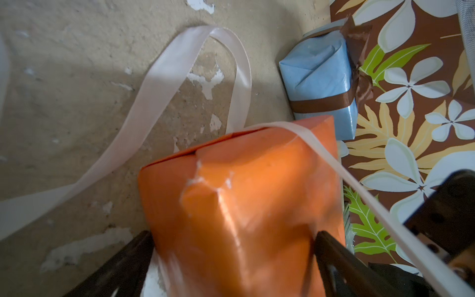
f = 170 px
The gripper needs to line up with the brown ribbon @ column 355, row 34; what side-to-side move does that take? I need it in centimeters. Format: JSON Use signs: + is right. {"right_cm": 13.9}
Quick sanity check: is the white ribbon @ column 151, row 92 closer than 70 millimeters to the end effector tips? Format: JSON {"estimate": false}
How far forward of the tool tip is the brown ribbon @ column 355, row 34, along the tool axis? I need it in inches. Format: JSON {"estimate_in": 6.6}
